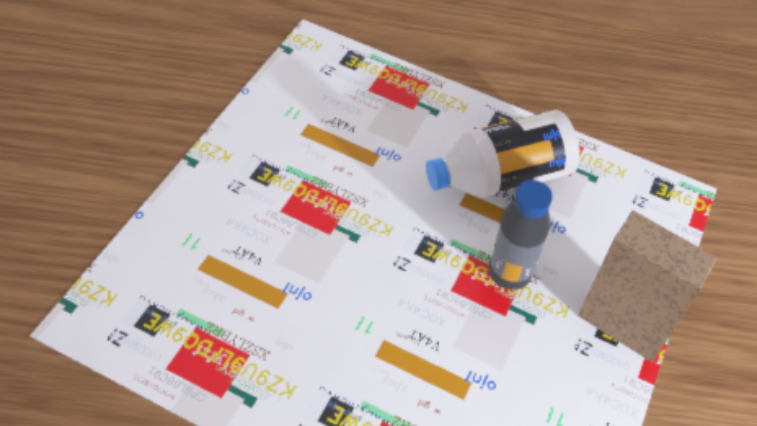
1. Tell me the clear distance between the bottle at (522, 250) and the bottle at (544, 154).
Approx. 49 mm.
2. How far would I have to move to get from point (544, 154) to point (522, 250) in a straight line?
Approx. 122 mm.
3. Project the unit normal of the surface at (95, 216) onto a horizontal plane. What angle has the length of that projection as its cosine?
Approx. 90 deg.
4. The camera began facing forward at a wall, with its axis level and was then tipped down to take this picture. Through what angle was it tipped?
Approx. 56 deg.
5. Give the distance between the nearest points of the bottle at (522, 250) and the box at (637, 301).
Approx. 53 mm.
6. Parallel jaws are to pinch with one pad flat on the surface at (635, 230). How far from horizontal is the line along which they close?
Approx. 90 deg.
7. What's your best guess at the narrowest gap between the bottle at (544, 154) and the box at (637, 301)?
Approx. 113 mm.
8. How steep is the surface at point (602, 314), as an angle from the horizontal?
Approx. 90 deg.
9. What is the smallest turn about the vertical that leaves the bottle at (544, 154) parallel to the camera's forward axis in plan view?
Approx. 66 deg.
